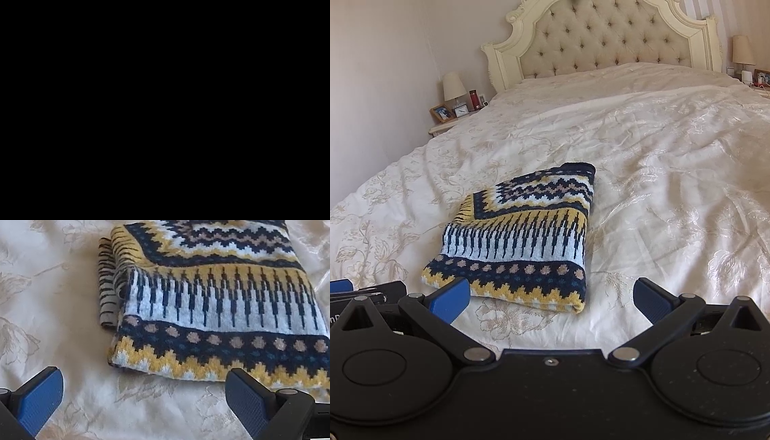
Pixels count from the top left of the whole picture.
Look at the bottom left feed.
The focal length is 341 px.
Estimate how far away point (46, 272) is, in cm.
38.6
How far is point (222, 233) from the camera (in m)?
0.38
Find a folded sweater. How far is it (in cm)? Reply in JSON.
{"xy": [217, 302], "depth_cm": 28.5}
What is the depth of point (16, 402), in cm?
9.9
